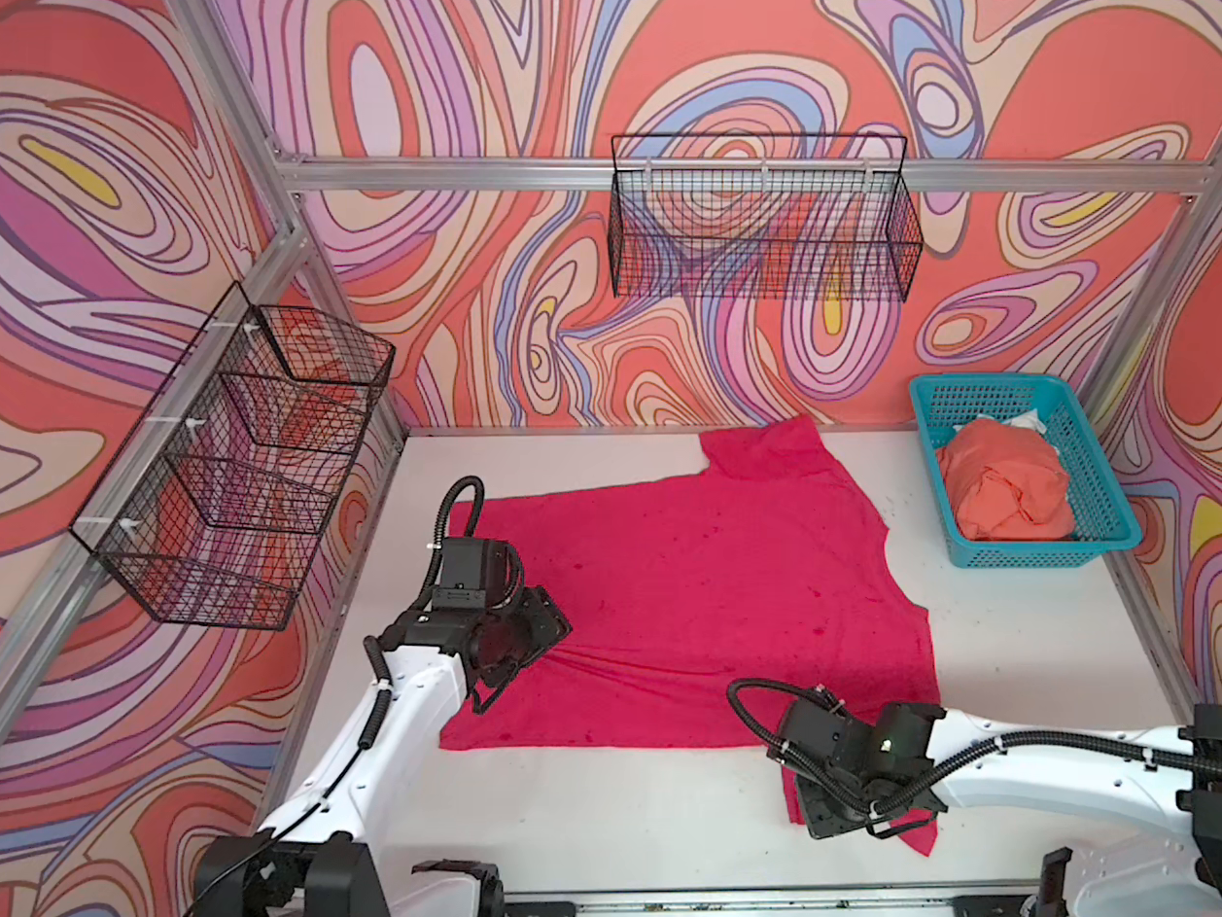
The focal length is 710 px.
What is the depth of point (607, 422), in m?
1.27
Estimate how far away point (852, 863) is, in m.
0.81
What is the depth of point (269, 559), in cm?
76.5
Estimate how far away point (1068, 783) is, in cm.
48.7
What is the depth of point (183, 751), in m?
0.76
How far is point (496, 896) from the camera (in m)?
0.67
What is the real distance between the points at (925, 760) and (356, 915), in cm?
40.2
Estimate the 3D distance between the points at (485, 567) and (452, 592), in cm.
3.9
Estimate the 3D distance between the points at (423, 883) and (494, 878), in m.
0.09
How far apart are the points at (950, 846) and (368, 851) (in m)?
0.65
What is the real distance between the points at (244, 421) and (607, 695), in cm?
53.9
